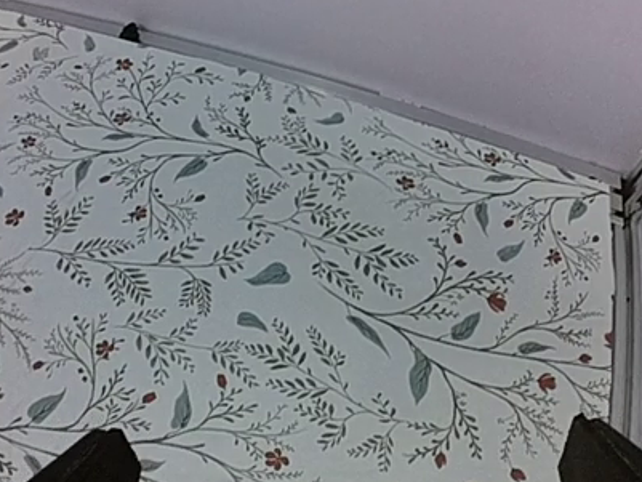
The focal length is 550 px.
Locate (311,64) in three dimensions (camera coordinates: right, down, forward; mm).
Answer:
(-10, -175, 525)

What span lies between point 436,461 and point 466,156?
0.27 meters

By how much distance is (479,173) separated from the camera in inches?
18.55

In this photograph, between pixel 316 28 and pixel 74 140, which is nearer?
pixel 74 140

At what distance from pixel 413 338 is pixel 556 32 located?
282mm

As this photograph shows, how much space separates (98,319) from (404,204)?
256mm

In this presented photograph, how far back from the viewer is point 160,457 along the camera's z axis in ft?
1.06

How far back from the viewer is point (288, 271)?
0.40 meters

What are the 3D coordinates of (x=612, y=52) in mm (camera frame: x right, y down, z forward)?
(254, -159, 407)

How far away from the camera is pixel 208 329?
374mm

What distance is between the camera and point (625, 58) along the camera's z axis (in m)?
0.41

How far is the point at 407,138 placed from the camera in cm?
48.3

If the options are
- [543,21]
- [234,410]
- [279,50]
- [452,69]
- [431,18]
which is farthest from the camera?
[279,50]

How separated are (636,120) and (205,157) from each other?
0.40 metres

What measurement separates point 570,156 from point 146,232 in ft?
1.35

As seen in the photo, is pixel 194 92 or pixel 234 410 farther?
pixel 194 92

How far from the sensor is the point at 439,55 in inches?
18.57

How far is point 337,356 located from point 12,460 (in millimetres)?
236

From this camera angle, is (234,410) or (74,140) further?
(74,140)

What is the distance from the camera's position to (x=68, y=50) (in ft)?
1.66

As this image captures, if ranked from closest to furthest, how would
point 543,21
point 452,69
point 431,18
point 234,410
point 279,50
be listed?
point 234,410 → point 543,21 → point 431,18 → point 452,69 → point 279,50

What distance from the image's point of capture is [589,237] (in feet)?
1.47

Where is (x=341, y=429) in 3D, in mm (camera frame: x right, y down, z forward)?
(13, 125, 346)
